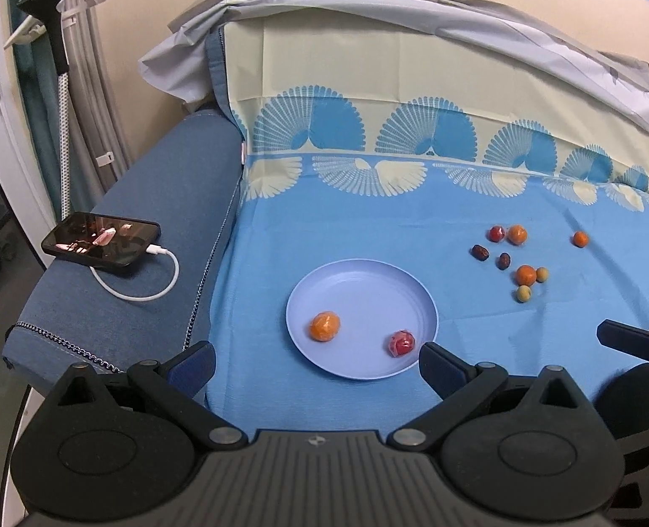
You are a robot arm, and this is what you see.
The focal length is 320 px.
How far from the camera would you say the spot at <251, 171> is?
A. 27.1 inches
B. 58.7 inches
A. 27.1 inches
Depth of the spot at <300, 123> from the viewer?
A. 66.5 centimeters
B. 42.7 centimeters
A. 66.5 centimeters
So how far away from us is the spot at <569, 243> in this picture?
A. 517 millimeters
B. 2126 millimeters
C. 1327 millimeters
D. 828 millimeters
A. 517 millimeters
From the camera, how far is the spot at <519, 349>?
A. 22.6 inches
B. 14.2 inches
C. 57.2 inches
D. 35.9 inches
B. 14.2 inches
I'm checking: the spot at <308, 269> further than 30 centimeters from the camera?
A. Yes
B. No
A. Yes
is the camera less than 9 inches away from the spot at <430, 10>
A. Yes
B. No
B. No
